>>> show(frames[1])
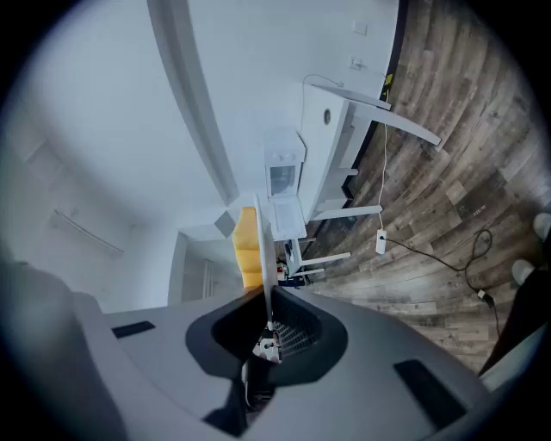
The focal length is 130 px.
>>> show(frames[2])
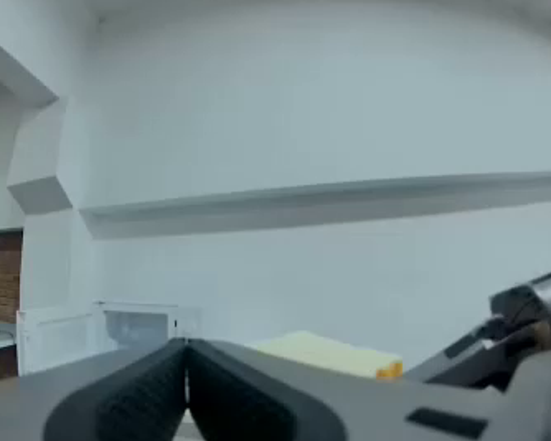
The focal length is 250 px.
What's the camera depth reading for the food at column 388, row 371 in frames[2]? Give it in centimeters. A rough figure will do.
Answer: Around 19 cm
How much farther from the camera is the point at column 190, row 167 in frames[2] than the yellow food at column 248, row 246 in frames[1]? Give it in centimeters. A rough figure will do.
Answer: 100 cm
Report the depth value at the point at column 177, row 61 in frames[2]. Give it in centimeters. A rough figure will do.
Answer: Around 124 cm
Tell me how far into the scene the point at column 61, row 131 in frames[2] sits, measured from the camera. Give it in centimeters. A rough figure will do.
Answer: Around 92 cm
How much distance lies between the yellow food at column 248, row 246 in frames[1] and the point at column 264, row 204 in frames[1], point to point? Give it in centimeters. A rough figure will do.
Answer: Around 130 cm
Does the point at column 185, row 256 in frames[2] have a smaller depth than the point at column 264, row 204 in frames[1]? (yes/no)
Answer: Yes
